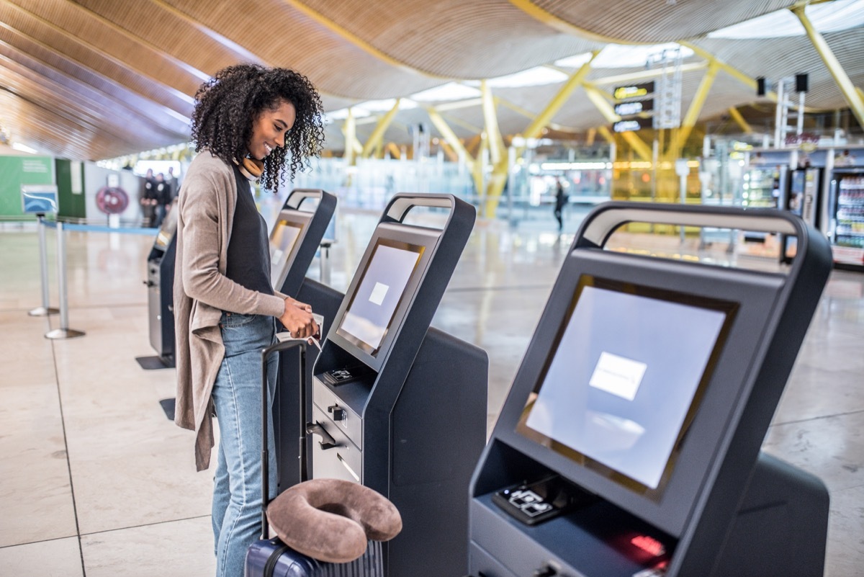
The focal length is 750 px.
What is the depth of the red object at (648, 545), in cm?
138.5
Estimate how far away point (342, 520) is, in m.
1.68
